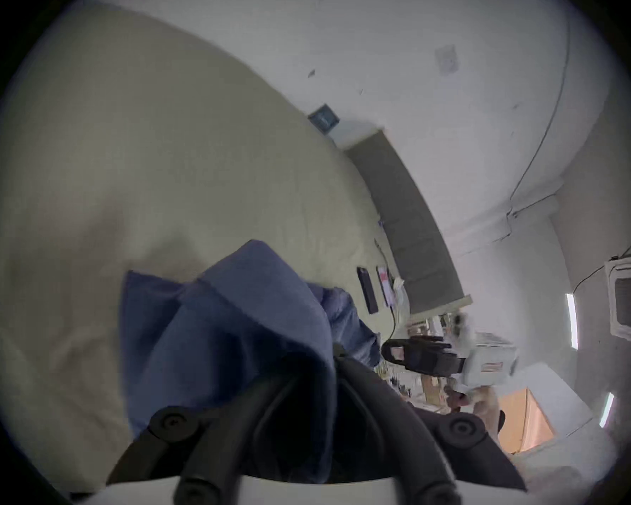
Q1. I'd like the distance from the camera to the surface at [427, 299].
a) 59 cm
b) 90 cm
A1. b)

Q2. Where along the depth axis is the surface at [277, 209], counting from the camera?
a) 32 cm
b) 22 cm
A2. a)

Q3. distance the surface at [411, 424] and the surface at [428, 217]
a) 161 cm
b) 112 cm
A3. b)

